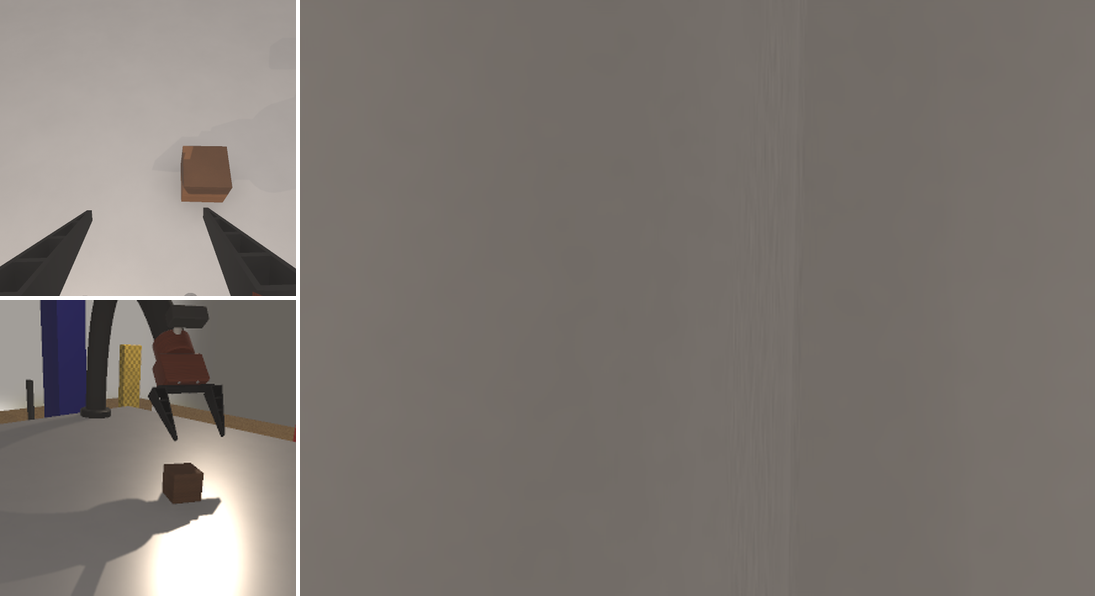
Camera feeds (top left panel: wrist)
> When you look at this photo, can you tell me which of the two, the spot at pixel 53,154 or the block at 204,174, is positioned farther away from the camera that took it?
The spot at pixel 53,154
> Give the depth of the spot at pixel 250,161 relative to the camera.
10.5 in
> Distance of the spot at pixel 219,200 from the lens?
9.4 in
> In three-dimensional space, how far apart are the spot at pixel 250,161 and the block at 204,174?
3.3 in
